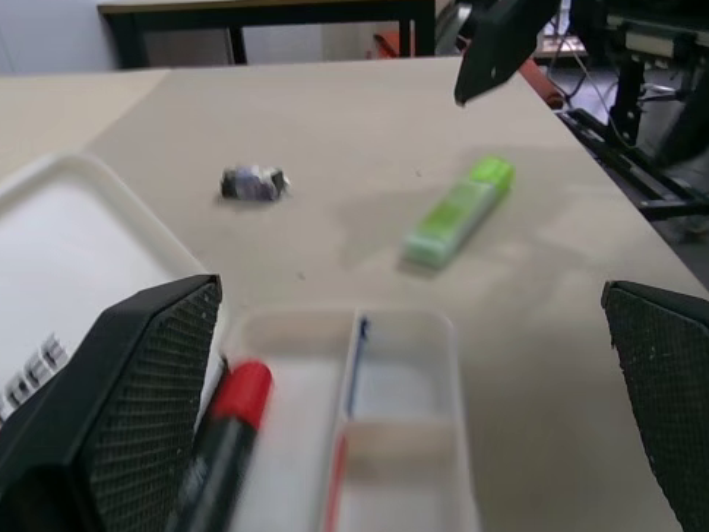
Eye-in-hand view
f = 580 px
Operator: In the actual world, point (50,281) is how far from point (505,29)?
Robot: About 18.6 cm.
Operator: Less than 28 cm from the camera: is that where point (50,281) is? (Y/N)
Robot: Y.
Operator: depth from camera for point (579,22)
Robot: That's 22.3 cm.
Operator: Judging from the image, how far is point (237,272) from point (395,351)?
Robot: My estimate is 10.1 cm.
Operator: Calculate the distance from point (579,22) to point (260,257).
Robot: ~18.4 cm
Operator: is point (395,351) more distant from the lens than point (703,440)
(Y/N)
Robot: Y.
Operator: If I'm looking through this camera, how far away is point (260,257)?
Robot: It's 30.3 cm away.
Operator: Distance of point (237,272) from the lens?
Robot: Close to 29.1 cm.
